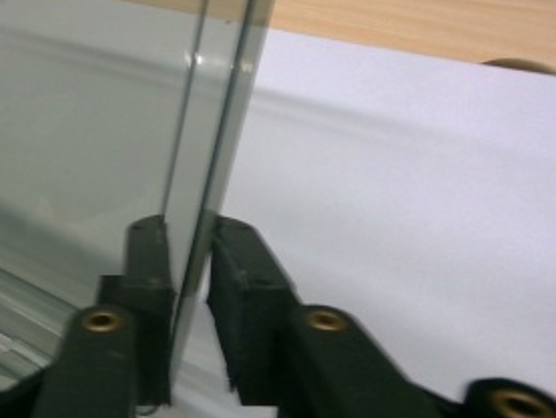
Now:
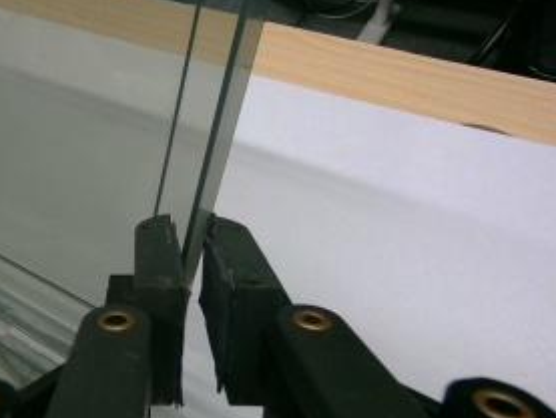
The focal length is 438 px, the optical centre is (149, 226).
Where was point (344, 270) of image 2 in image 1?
[359, 245]
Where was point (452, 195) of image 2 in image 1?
[478, 151]
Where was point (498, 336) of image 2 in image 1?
[527, 308]
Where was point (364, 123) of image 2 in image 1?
[379, 73]
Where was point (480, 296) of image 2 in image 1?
[508, 265]
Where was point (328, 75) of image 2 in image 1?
[339, 14]
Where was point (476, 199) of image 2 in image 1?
[506, 154]
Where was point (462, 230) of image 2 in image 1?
[489, 190]
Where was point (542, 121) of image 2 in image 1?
out of view
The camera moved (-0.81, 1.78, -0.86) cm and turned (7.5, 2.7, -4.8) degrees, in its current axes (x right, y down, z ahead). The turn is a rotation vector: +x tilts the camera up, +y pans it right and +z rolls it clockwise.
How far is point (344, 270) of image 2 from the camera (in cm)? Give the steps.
Same point in image 1: (359, 245)
Lens distortion: small
Corrected for the turn = (359, 245) rotated by (-7.5, -2.7, 4.8) degrees = (333, 319)
Disparity in y = 319 - 270 = 49 px
Pixels from centre = 319 - 226 = 93 px
Depth = (focal length * move down - pixels from centre * move ahead) / disparity = (438 * 1.78 - 93 * (-0.86)) / 49 = (779.64 - (-79.98)) / 49 = 859.62 / 49 = 17.5 cm
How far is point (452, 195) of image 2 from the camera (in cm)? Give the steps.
Same point in image 1: (478, 151)
Lens distortion: small
Corrected for the turn = (478, 151) rotated by (-7.5, -2.7, 4.8) degrees = (446, 236)
Disparity in y = 236 - 195 = 41 px
Pixels from centre = 236 - 226 = 10 px
Depth = (focal length * move down - pixels from centre * move ahead) / disparity = (438 * 1.78 - 10 * (-0.86)) / 41 = (779.64 - (-8.6)) / 41 = 788.24 / 41 = 19.2 cm
